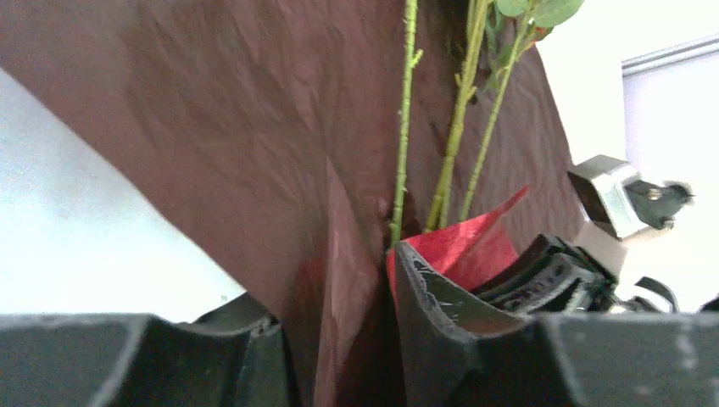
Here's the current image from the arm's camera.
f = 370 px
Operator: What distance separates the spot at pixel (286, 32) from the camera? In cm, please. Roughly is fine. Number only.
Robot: 21
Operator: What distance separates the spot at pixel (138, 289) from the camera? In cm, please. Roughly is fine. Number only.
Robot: 15
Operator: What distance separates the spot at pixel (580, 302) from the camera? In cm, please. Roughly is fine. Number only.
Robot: 20
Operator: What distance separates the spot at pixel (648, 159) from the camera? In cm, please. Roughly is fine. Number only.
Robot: 76
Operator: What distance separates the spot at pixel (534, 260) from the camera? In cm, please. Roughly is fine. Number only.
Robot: 23
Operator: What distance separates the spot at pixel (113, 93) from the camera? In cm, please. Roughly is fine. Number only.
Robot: 15
